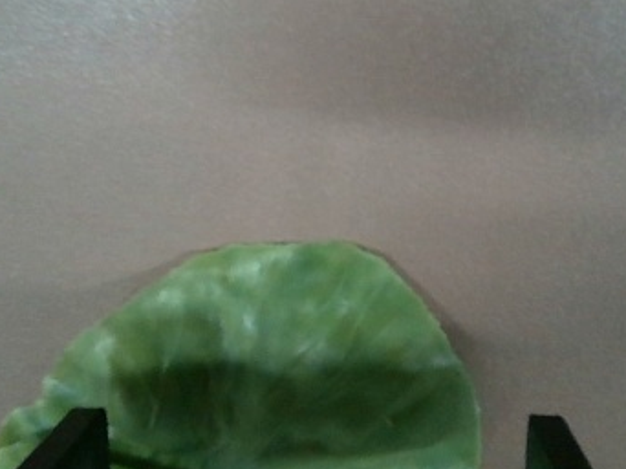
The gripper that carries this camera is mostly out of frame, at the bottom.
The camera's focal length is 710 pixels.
alignment offset from the gripper's centerline to the lettuce near (268, 427): left: 12 millimeters / up: 5 millimeters
